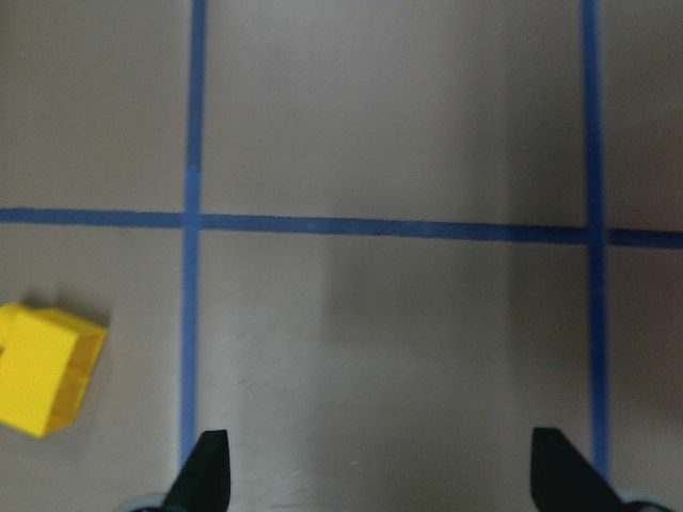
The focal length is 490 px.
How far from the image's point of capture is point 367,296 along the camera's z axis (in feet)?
0.97

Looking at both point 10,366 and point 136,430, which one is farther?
point 136,430

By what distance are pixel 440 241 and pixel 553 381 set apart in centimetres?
10.4

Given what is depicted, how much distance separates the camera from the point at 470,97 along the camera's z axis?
0.978 feet

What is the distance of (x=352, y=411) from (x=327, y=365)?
3.1 cm

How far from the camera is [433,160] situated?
0.975 ft

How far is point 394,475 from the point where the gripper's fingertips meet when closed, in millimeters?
148

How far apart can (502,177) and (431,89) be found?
0.07 metres

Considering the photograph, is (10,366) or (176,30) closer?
(10,366)

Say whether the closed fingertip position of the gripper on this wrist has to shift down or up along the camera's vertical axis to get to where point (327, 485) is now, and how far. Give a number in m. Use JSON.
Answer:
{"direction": "down", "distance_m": 0.077}

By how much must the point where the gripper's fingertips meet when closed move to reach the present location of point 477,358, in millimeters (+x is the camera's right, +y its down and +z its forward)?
(66, 2, 131)

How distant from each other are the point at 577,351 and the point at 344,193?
16.6 centimetres

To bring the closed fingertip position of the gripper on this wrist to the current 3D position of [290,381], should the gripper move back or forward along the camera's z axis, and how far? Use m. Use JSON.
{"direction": "forward", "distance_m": 0.135}

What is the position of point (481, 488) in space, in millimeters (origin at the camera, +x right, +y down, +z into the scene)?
(80, 134, 287)

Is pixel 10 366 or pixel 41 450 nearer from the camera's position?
pixel 10 366

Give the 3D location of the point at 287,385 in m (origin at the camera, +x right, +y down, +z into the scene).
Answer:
(-0.034, 0.076, 0.296)

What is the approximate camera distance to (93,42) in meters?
0.31

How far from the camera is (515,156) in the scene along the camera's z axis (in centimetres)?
29.5

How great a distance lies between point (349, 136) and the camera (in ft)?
0.99

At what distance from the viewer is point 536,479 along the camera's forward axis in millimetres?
142

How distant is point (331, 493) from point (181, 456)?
9.2 centimetres

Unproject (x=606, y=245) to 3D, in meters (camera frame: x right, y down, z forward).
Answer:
(0.154, -0.007, 0.290)

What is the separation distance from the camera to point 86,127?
1.012ft

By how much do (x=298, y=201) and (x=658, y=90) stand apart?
0.23 meters

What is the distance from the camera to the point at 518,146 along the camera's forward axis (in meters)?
0.29
